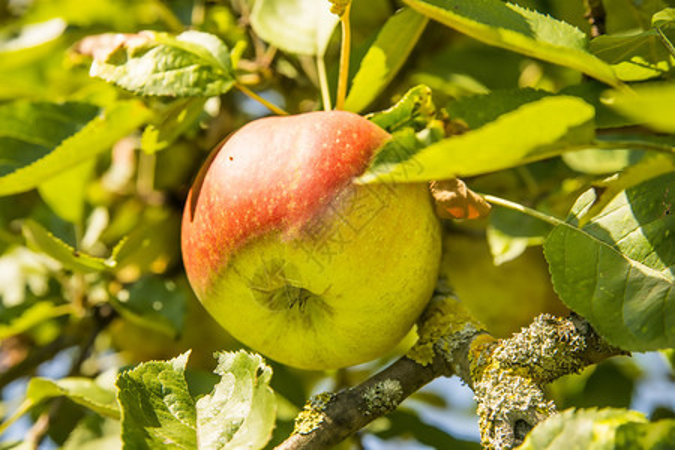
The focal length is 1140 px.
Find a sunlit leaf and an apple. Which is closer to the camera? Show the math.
Sunlit leaf: at (495, 144), depth ≈ 27.6 cm
Apple: at (308, 240), depth ≈ 33.6 cm
Compare the depths: 27.6 < 33.6
Closer: sunlit leaf
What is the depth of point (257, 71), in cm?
49.8
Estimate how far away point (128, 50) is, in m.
0.38
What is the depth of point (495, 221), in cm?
42.2
